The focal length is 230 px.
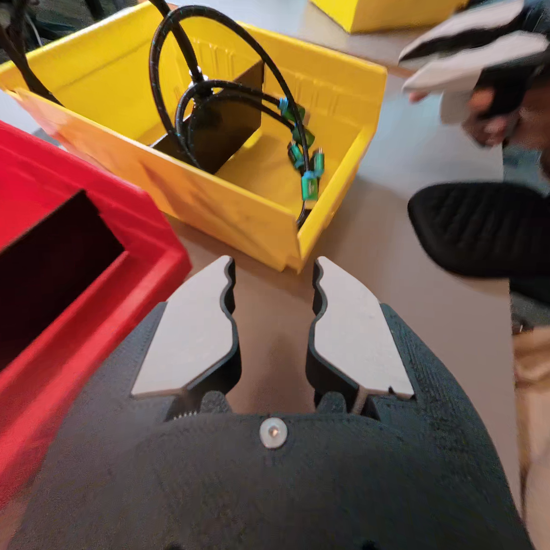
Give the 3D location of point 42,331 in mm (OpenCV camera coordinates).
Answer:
(-195, 48, 193)

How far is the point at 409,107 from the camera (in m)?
0.38

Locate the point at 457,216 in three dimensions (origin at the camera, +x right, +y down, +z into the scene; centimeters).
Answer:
(20.7, -6.6, 26.2)

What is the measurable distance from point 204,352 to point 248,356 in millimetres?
139

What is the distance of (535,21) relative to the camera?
0.624 feet

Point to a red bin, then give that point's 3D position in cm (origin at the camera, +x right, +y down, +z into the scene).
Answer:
(74,267), at (-16.5, -0.6, 19.0)

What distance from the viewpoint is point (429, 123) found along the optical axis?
36.8 cm

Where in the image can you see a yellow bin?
[238,214]

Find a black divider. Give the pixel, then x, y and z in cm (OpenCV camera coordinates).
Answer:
[226,131], at (-5.5, -16.4, 26.2)

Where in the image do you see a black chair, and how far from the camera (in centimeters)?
(476,229), 25.5 centimeters

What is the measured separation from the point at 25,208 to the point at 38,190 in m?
0.06

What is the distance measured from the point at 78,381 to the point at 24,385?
0.274 ft

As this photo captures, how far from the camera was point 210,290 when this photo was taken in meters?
0.10

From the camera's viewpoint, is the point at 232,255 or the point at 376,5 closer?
the point at 232,255

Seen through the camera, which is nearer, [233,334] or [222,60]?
[233,334]

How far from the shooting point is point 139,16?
0.825 ft

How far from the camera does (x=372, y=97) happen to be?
0.785 feet

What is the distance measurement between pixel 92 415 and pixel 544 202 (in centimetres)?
45.3

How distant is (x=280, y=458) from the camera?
0.05 m

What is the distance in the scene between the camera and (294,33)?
45.2 centimetres
